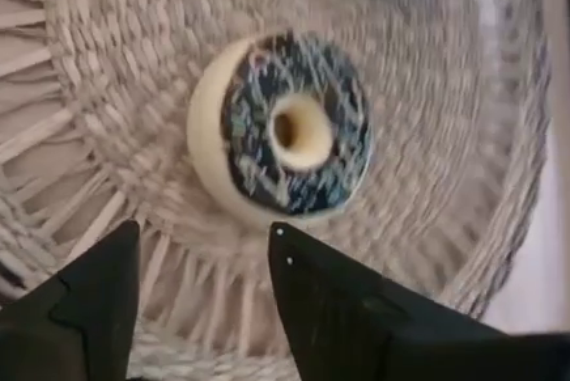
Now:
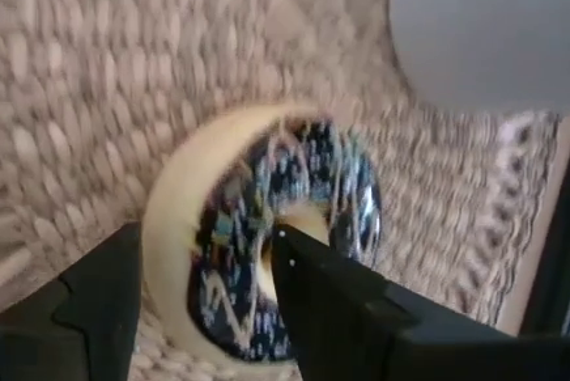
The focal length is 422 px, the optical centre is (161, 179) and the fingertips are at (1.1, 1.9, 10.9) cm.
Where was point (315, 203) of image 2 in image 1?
[301, 89]
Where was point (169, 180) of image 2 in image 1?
[194, 113]
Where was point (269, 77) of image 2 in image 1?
[244, 22]
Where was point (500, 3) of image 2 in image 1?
out of view
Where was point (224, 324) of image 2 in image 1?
[263, 190]
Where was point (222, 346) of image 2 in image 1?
[268, 204]
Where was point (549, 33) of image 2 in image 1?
out of view
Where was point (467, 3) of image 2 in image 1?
out of view
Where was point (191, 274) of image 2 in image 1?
[228, 163]
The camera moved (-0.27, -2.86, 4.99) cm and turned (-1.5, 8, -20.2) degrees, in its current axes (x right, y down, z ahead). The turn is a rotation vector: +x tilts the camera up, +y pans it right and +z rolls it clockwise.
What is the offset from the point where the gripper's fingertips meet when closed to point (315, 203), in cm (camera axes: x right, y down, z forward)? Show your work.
Same point in image 1: (301, 89)
Lens distortion: small
With the camera's turn undone = (301, 89) rotated by (1.5, -8, 20.2) degrees = (263, 123)
Shift in y = 123 - 203 = -80 px
Pixels from centre = 123 - 179 = -56 px
Depth = (focal length * move down - pixels from centre * move ahead) / shift = (422 * (-2.86) - (-56) * 4.99) / (-80) = (-1206.92 - (-279.44)) / (-80) = -927.48 / (-80) = 11.6 cm
Right of the camera = (x - centre x) * depth / focal length = (315 - 161) * 11.6 / 422 = 4.2 cm
Down from the camera = (y - centre y) * depth / focal length = (203 - 179) * 11.6 / 422 = 0.7 cm
From the fingertips = (right, down, depth) - fingertips = (4.2, 0.7, 11.6) - (1.1, 1.9, 10.9) = (3.1, -1.2, 0.7) cm
Between the fingers? maybe
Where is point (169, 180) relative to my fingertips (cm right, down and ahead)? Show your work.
Same point in image 1: (194, 113)
Lens distortion: small
With the camera's turn undone = (194, 113) rotated by (1.5, -8, 20.2) degrees = (159, 107)
Shift in y = 107 - 180 = -73 px
Pixels from centre = 107 - 179 = -72 px
Depth = (focal length * move down - pixels from centre * move ahead) / shift = (422 * (-2.86) - (-72) * 4.99) / (-73) = (-1206.92 - (-359.28)) / (-73) = -847.64 / (-73) = 11.6 cm
Right of the camera = (x - centre x) * depth / focal length = (169 - 161) * 11.6 / 422 = 0.2 cm
Down from the camera = (y - centre y) * depth / focal length = (180 - 179) * 11.6 / 422 = 0.0 cm
From the fingertips = (right, down, depth) - fingertips = (0.2, 0.0, 11.6) - (1.1, 1.9, 10.9) = (-0.9, -1.9, 0.7) cm
Between the fingers? maybe
